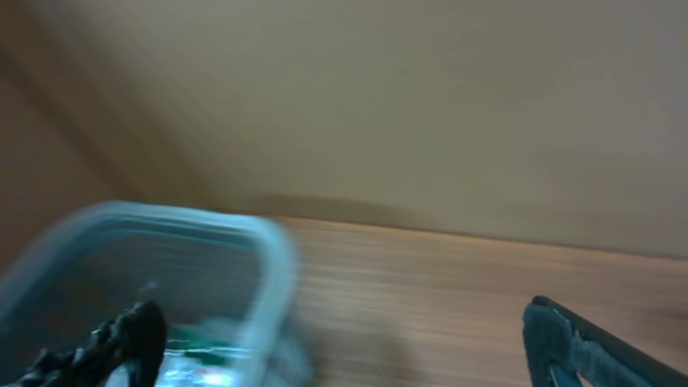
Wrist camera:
Q1. Does the grey plastic basket at [204, 261] appear on the right-hand side relative to the gripper? Write 1 for yes and 0 for no.
A1. 0

Q2. How far to go forward till I'm level with the grey plastic basket at [204, 261]? Roughly is fine.
A2. About 255 mm.

